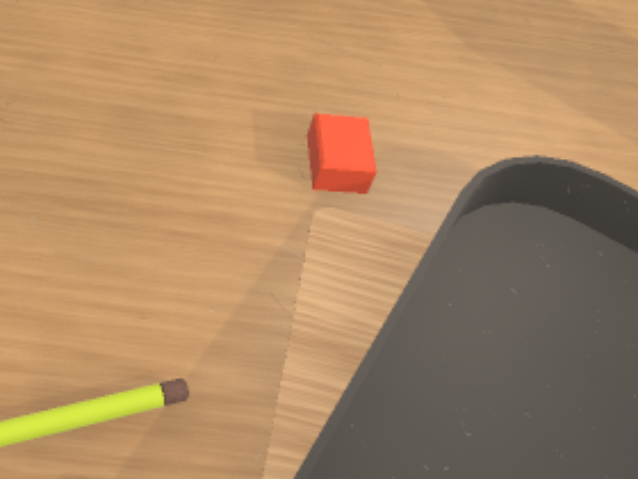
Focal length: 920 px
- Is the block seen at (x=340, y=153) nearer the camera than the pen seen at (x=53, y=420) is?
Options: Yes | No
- No
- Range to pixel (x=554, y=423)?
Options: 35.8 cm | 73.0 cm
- 35.8 cm
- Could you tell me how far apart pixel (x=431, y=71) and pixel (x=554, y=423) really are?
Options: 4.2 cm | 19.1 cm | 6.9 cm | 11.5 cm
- 19.1 cm
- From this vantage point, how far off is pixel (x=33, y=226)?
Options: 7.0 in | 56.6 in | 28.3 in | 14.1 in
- 14.1 in
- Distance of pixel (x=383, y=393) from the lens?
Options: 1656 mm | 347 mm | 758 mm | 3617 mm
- 347 mm
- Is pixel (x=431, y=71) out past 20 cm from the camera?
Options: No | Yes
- Yes
